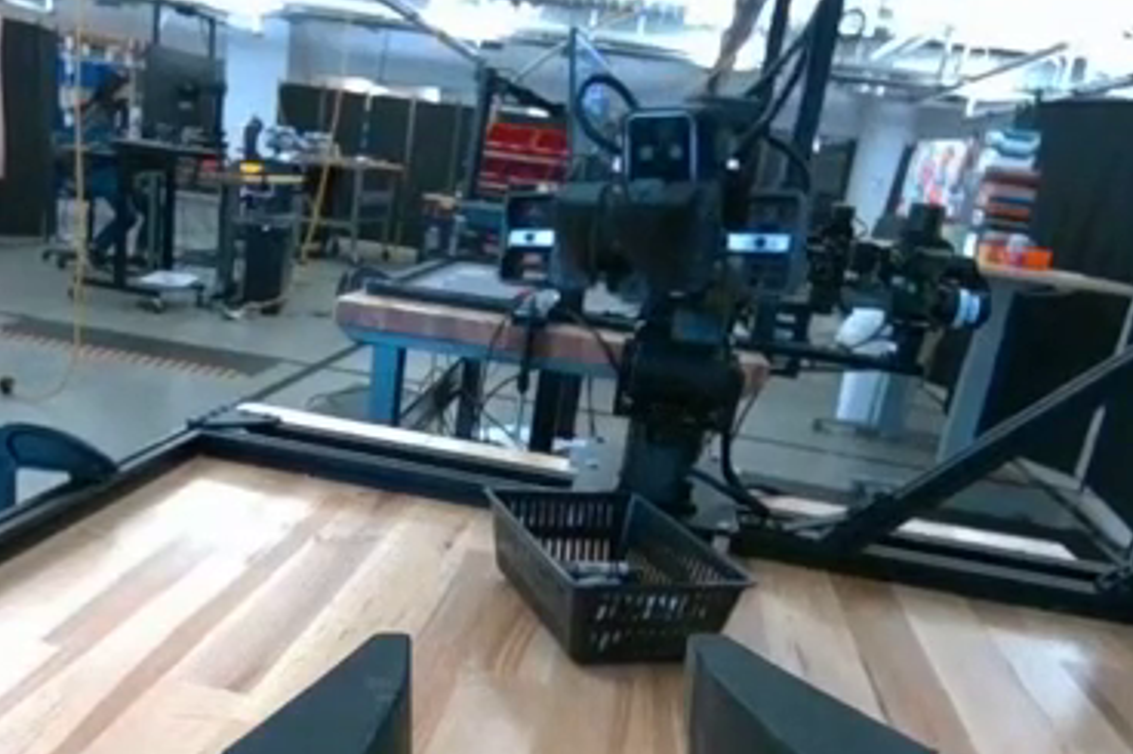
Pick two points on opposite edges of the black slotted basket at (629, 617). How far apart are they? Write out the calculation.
Real size ~ 14.4 cm
Edges: (506, 577), (746, 577)
Size in pixels = 746 - 506 = 240 px
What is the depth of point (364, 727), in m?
0.079
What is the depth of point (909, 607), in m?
0.686
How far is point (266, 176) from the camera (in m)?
5.185
